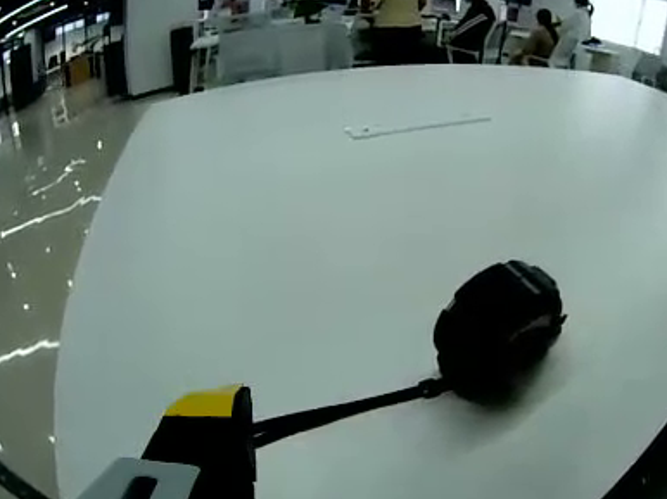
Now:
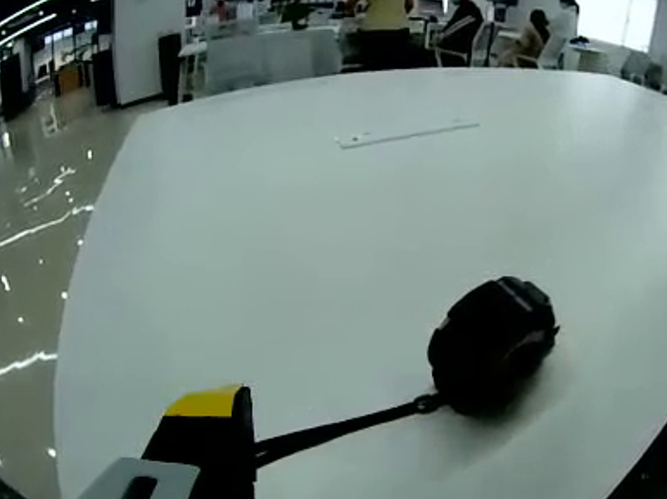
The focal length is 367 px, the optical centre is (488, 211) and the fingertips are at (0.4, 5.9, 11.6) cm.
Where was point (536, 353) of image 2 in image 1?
[542, 339]
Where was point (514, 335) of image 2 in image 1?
[520, 319]
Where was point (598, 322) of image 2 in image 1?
[608, 313]
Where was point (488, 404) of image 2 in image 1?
[492, 390]
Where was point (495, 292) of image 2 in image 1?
[502, 274]
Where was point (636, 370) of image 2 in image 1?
[643, 362]
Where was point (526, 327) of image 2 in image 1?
[532, 311]
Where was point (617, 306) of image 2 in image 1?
[626, 298]
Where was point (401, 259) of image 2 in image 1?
[409, 246]
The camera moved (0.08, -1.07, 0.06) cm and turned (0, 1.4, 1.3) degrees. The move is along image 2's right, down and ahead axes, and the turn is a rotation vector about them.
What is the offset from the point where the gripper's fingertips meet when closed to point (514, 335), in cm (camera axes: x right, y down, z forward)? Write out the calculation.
In image 1: (520, 319)
Lens distortion: too large to triangulate
Estimated depth ≈ 20.4 cm
Right of the camera ≈ 1.5 cm
Down from the camera ≈ 7.2 cm
Offset = (right, down, depth) − fingertips = (1.5, 7.2, 20.4) − (0.4, 5.9, 11.6) = (1.1, 1.3, 8.8) cm
If I closed now, would that point be between the fingertips? no
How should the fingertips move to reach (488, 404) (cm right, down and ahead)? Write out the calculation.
In image 1: (492, 390)
Lens distortion: too large to triangulate
Estimated depth ≈ 23.6 cm
Right of the camera ≈ -0.1 cm
Down from the camera ≈ 13.8 cm
Offset = (right, down, depth) − fingertips = (-0.1, 13.8, 23.6) − (0.4, 5.9, 11.6) = (-0.5, 7.9, 12.0) cm
If I closed now, would that point be between the fingertips? no
